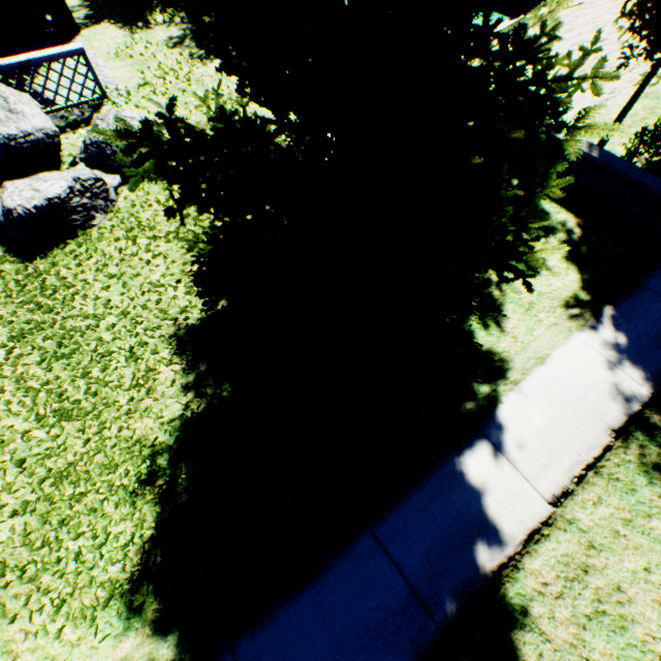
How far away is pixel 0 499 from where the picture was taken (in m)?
3.70

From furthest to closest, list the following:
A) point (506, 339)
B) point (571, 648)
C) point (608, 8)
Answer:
point (608, 8) → point (506, 339) → point (571, 648)

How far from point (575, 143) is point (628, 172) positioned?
181 inches

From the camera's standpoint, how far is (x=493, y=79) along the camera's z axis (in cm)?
254

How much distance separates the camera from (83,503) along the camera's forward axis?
12.2 feet

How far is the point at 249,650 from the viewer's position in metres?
3.05

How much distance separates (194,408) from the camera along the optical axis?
14.1 feet

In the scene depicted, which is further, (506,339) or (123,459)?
(506,339)

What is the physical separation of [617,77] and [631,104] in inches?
180

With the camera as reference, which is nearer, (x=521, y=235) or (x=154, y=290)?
(x=521, y=235)

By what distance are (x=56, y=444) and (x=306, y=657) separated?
365 centimetres

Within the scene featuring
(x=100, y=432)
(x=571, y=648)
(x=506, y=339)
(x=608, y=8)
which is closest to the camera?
(x=571, y=648)

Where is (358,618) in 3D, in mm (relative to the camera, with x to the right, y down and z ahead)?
(274, 2776, 3189)

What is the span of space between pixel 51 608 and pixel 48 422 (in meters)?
1.98

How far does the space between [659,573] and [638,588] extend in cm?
30

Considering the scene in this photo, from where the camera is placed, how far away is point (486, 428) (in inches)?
163

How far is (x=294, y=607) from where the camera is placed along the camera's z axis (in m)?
3.22

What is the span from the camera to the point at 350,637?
10.2ft

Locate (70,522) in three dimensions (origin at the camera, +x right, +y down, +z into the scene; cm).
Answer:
(-285, 210, 362)

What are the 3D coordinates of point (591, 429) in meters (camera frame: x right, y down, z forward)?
(3.29, 1.25, 4.17)

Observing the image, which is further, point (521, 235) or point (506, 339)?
point (506, 339)

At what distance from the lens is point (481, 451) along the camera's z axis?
13.1ft

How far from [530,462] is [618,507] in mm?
972
